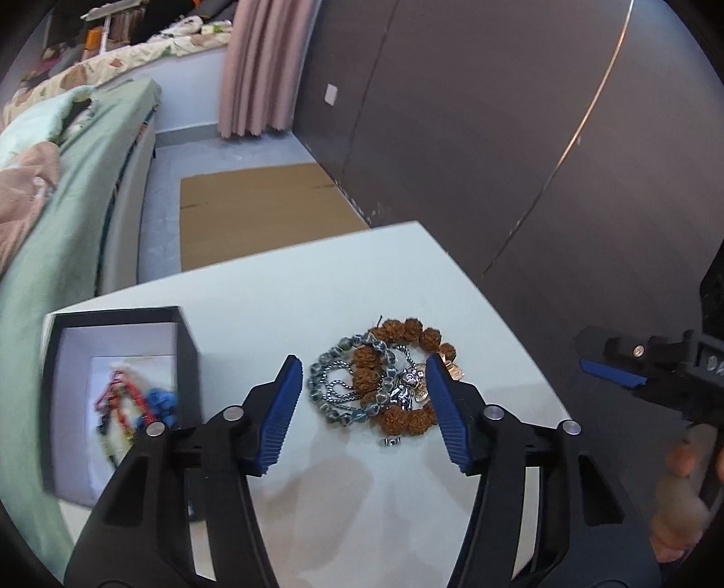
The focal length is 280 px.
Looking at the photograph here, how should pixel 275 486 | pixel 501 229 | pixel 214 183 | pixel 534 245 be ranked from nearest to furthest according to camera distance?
pixel 275 486 < pixel 534 245 < pixel 501 229 < pixel 214 183

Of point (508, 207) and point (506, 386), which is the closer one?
point (506, 386)

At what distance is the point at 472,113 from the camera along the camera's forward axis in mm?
556

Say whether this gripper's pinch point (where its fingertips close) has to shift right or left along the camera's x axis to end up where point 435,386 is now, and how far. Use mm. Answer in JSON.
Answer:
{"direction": "right", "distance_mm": 29}

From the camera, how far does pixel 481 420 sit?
2.83 inches

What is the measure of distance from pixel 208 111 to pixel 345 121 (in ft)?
2.761

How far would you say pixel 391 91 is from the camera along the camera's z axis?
750 millimetres

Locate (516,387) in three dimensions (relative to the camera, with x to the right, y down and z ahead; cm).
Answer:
(14.4, 9.1, 22.1)

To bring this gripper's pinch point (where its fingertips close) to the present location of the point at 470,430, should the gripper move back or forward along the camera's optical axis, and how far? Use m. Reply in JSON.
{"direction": "back", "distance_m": 0.061}

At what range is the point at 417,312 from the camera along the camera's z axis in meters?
0.251

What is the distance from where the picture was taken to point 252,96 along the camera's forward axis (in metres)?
1.104

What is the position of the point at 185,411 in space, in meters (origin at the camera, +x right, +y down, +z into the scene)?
(-0.089, 0.061, 0.110)

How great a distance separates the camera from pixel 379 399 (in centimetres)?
16.5

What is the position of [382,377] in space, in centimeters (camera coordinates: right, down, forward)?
(1.4, 5.9, 18.3)

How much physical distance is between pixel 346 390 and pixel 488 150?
0.633 meters

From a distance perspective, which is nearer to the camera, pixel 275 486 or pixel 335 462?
pixel 275 486

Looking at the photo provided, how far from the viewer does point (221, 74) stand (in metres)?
0.995

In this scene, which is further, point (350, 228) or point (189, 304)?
point (350, 228)

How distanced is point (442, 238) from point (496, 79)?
0.475 m

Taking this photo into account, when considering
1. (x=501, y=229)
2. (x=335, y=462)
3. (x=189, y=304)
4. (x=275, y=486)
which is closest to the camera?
(x=275, y=486)

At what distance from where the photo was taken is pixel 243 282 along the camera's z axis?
0.223 metres

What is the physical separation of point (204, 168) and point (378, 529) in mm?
1400

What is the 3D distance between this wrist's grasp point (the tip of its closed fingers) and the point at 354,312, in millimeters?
105

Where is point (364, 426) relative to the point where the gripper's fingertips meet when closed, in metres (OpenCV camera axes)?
(0.002, 0.059, 0.045)

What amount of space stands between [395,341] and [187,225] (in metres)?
0.928

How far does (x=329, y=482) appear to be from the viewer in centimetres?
14.5

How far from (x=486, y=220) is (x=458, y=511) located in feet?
2.073
